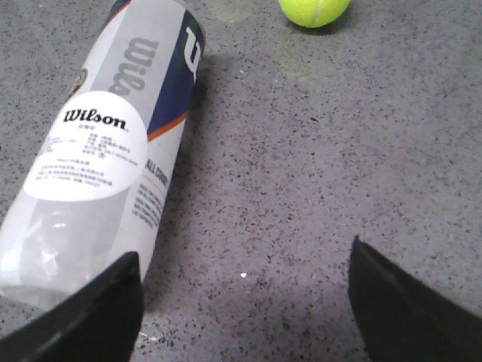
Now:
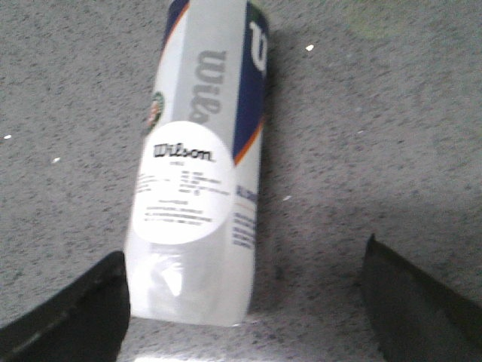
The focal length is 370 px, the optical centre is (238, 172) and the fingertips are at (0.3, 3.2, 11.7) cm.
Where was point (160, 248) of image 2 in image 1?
[47, 206]
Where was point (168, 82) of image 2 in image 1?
[96, 60]
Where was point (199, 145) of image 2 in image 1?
[114, 113]
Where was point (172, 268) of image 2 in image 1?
[55, 229]
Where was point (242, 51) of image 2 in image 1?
[174, 45]
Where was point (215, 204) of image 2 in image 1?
[120, 169]
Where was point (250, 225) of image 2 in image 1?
[155, 204]
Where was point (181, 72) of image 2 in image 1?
[110, 51]
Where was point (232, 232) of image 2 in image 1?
[133, 202]
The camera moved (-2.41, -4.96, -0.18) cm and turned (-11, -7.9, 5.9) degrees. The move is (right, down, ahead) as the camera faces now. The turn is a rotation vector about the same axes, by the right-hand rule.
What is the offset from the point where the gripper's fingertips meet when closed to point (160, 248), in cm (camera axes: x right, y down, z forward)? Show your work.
Same point in image 1: (47, 206)
Lens distortion: small
With the camera's turn undone = (47, 206) rotated by (11, 7.9, -5.9) degrees = (109, 151)
Disparity in y = 151 - 248 = -97 px
Pixels from centre = 151 - 172 = -21 px
Depth = (focal length * move down - pixels from centre * move ahead) / disparity = (370 * (-4.96) - (-21) * (-0.18)) / (-97) = (-1835.2 - 3.78) / (-97) = -1838.98 / (-97) = 19.0 cm
Right of the camera = (x - centre x) * depth / focal length = (160 - 238) * 19.0 / 370 = -4.0 cm
Down from the camera = (y - centre y) * depth / focal length = (248 - 172) * 19.0 / 370 = 3.9 cm
From the fingertips = (right, down, depth) - fingertips = (-4.0, 3.9, 19.0) - (0.3, 3.2, 11.7) = (-4.3, 0.7, 7.3) cm
Between the fingers? no
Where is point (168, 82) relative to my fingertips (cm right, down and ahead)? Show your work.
Same point in image 1: (96, 60)
Lens distortion: small
With the camera's turn undone = (96, 60) rotated by (11, 7.9, -5.9) degrees = (129, -2)
Disparity in y = -2 - 82 = -84 px
Pixels from centre = -2 - 172 = -174 px
Depth = (focal length * move down - pixels from centre * move ahead) / disparity = (370 * (-4.96) - (-174) * (-0.18)) / (-84) = (-1835.2 - 31.32) / (-84) = -1866.52 / (-84) = 22.2 cm
Right of the camera = (x - centre x) * depth / focal length = (168 - 238) * 22.2 / 370 = -4.2 cm
Down from the camera = (y - centre y) * depth / focal length = (82 - 172) * 22.2 / 370 = -5.4 cm
From the fingertips = (right, down, depth) - fingertips = (-4.2, -5.4, 22.2) - (0.3, 3.2, 11.7) = (-4.5, -8.6, 10.5) cm
Between the fingers? no
